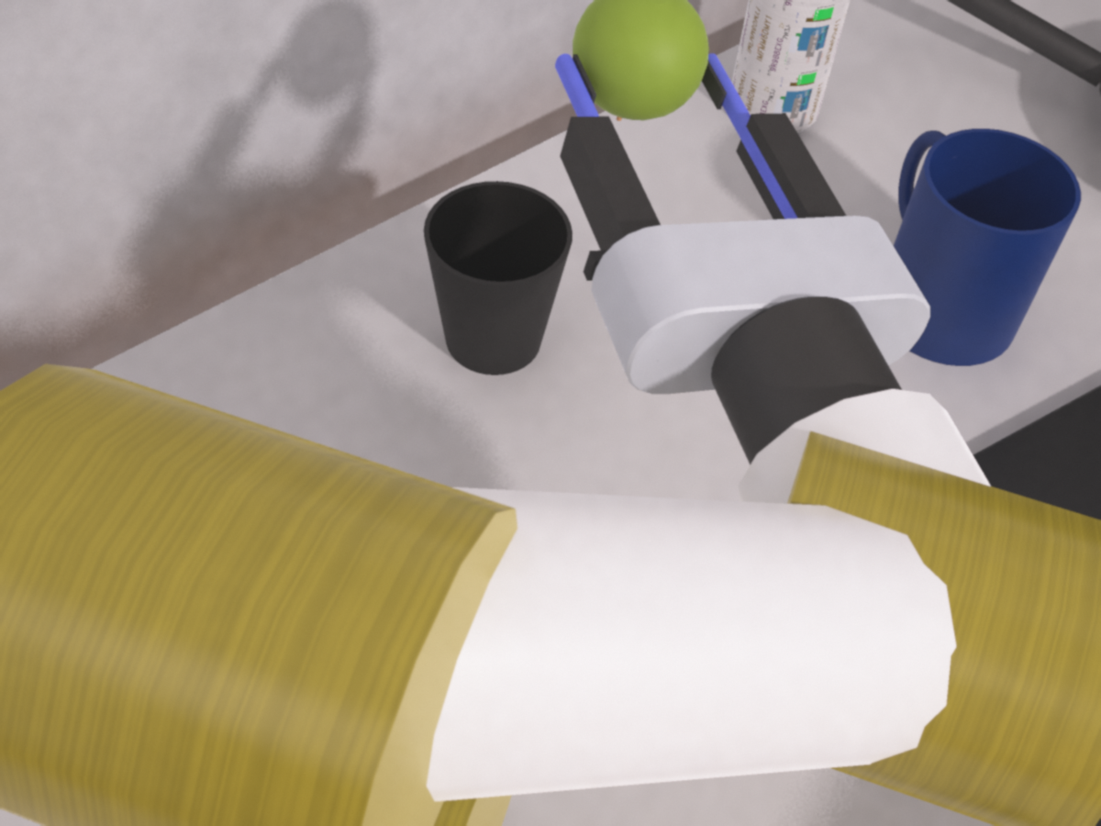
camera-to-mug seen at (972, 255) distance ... 77 cm
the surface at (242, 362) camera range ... 81 cm
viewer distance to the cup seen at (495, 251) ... 82 cm
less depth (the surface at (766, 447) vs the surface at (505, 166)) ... the surface at (766, 447)
